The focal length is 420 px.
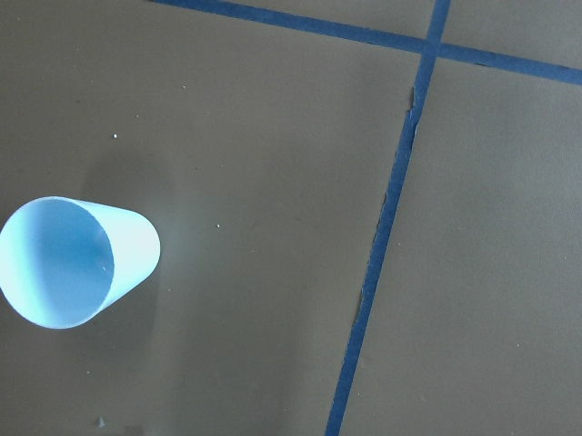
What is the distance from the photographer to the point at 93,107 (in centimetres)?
32.1

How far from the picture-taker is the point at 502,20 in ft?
0.928

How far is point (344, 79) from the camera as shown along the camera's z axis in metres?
0.297

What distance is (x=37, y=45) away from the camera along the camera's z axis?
12.75 inches

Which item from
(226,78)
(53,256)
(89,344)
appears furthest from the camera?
(89,344)

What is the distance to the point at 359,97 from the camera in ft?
0.972

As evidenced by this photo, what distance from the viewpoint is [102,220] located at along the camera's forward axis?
246 millimetres

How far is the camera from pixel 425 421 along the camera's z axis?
0.300m

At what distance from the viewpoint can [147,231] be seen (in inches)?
11.85

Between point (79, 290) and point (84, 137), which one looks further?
point (84, 137)

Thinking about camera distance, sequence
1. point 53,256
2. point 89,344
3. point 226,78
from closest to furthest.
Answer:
point 53,256 → point 226,78 → point 89,344

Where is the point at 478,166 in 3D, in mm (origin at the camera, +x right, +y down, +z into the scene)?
(128, -34, 289)

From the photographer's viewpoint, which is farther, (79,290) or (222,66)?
(222,66)

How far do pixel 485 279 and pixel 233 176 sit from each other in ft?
0.631

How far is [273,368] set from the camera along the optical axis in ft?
1.024

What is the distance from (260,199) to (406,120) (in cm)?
11.8

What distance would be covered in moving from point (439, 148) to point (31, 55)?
0.316 meters

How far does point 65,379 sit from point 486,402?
1.048ft

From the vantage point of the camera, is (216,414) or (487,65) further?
(216,414)

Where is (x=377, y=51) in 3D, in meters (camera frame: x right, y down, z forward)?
(0.060, -0.116, 0.293)

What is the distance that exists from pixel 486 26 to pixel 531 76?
46mm

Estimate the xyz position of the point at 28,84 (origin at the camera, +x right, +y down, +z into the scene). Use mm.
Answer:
(-205, -103, 326)

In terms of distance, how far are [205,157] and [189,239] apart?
0.205 ft
